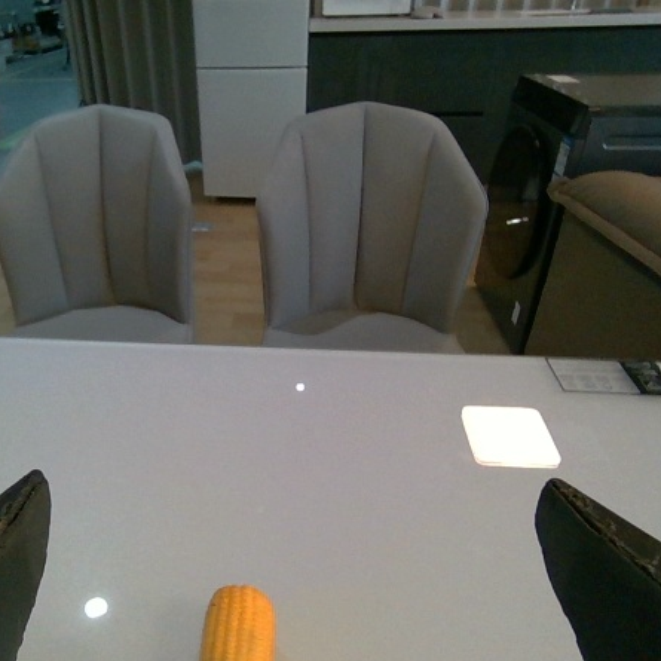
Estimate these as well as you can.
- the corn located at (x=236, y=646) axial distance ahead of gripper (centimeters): 16.1
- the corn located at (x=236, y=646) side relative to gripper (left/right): left
